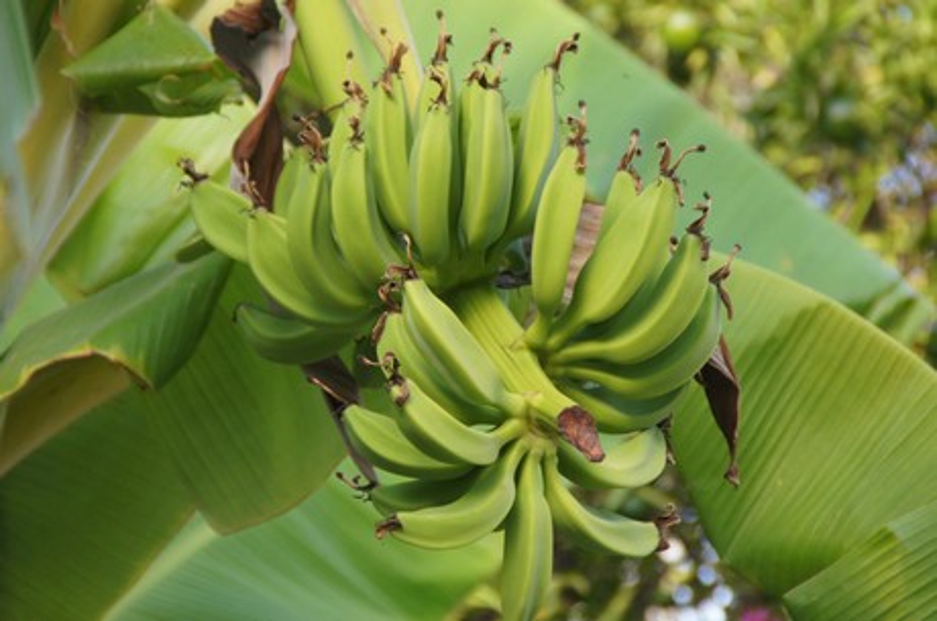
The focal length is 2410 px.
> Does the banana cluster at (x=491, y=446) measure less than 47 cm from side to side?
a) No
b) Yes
b) Yes
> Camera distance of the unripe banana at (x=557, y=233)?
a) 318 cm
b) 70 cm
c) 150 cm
c) 150 cm
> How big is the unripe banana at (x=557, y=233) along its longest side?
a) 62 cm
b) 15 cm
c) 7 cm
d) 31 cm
b) 15 cm
